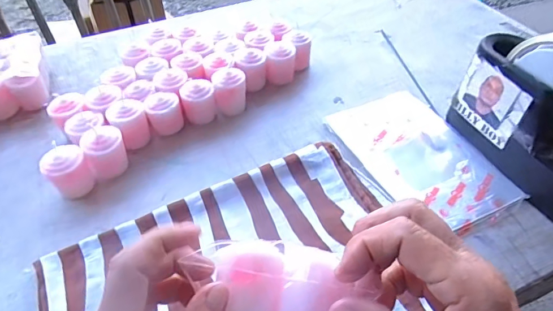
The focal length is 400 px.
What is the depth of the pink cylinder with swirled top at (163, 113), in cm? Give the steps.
Opposite edges: (157, 92), (169, 135)
True span ≈ 4.7 cm
Span in pixels = √((169 − 157)² + (135 − 92)²) = 45 px
Distance from the camera = focal length × true span / span in pixels = 400 × 4.7 / 45 = 41.8 cm
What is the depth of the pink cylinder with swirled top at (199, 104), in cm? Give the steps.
Opposite edges: (197, 79), (197, 124)
True span ≈ 5.0 cm
Span in pixels = 124 − 79 = 45 px
Distance from the camera = focal length × true span / span in pixels = 400 × 5.0 / 45 = 44.4 cm
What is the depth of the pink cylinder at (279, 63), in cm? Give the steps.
Opposite edges: (280, 40), (280, 85)
True span ≈ 5.4 cm
Span in pixels = 85 − 40 = 45 px
Distance from the camera = focal length × true span / span in pixels = 400 × 5.4 / 45 = 48.0 cm
